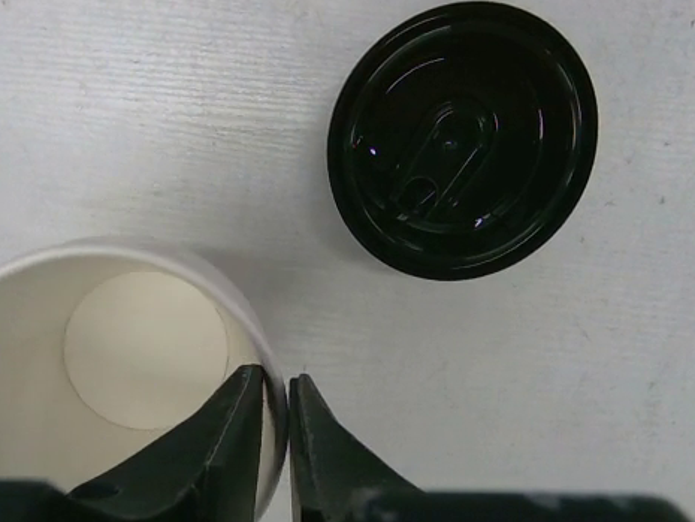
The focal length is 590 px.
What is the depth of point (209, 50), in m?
0.24
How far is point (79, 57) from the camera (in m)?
0.24
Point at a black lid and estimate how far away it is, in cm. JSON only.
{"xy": [462, 142], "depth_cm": 20.9}
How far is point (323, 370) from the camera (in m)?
0.28
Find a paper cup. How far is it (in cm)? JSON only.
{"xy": [82, 349], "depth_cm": 20.9}
